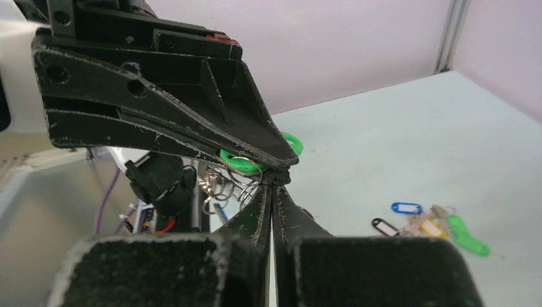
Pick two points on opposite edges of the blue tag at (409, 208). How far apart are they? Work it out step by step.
Real span: about 4.9 cm
Edge pixels: (391, 207), (421, 209)
Span in pixels = sqrt((421 - 391)^2 + (209 - 207)^2) = 30 px
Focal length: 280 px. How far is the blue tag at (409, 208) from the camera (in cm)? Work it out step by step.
Depth = focal length * real span / span in pixels = 280 * 4.9 / 30 = 45.7 cm
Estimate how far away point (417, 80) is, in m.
0.75
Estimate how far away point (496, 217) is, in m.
0.44
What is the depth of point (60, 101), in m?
0.13
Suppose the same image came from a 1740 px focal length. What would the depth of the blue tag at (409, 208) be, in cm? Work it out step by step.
Depth = focal length * real span / span in pixels = 1740 * 4.9 / 30 = 284.2 cm
